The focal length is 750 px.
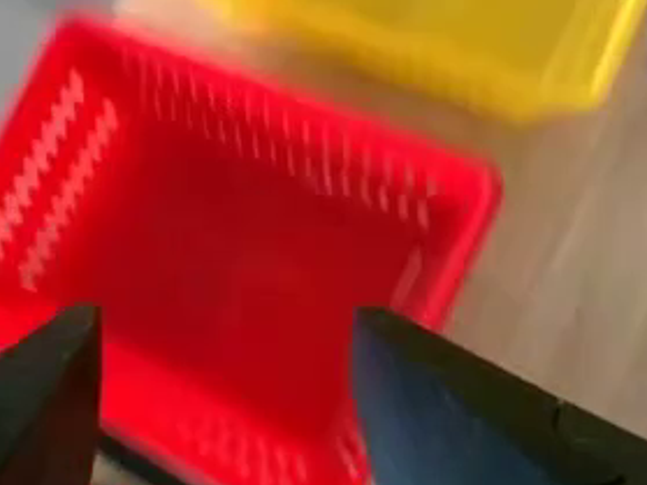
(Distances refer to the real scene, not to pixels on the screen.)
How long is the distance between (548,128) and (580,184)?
0.112 ft

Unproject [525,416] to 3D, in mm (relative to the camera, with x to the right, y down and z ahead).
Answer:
(19, 17, 78)

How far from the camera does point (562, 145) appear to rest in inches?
16.97

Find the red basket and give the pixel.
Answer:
[214, 272]

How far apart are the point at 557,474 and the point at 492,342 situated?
1.162 ft

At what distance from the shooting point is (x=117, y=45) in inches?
10.48

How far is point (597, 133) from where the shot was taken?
431mm

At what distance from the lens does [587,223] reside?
42.2cm

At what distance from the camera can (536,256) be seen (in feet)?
1.381

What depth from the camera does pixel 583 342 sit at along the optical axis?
41.1 centimetres

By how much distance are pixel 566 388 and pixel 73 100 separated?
28.0 cm

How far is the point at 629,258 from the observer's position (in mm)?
417

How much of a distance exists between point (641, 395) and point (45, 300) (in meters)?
0.290

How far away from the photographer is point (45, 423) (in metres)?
0.069

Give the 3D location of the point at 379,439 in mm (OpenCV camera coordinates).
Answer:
(6, 25, 100)
